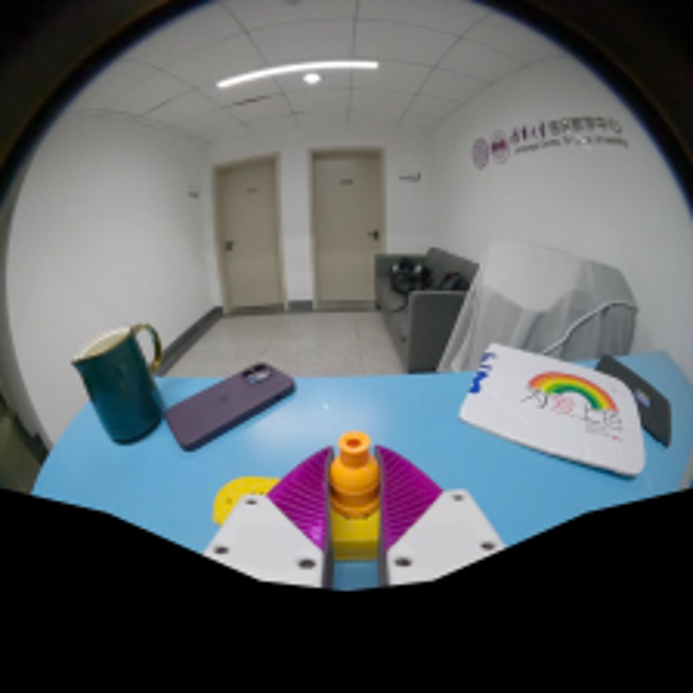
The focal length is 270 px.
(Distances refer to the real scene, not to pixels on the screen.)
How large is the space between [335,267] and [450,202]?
63.76 inches

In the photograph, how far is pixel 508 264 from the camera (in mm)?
815

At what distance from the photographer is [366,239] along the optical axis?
3.204 metres

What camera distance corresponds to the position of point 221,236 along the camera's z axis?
3.013m

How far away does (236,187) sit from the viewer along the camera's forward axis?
2.816 meters

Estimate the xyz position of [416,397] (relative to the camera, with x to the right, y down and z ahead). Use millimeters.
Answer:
(84, 63, 317)

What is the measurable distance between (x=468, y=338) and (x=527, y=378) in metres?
0.730

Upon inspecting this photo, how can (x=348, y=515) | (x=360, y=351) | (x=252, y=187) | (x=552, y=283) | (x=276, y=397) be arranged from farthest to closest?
1. (x=252, y=187)
2. (x=360, y=351)
3. (x=552, y=283)
4. (x=276, y=397)
5. (x=348, y=515)

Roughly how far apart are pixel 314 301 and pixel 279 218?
1.146m

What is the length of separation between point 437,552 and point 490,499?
0.161 meters

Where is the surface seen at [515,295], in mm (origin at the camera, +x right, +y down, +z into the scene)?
(511, -153, 699)

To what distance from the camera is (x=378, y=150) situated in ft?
8.682

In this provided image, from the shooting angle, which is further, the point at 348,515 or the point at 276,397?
the point at 276,397

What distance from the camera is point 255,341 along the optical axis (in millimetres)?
2578

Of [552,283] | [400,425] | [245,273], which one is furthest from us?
[245,273]

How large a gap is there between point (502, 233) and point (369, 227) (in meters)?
1.840

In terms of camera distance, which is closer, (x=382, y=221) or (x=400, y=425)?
(x=400, y=425)

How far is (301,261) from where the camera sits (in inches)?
126.03

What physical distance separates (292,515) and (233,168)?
3798 mm

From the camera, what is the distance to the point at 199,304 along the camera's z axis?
293.9 cm

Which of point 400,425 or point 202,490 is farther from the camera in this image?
point 400,425

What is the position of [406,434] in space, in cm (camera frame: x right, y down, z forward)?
(6.1, 9.0, 26.0)

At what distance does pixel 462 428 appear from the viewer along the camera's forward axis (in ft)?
0.858
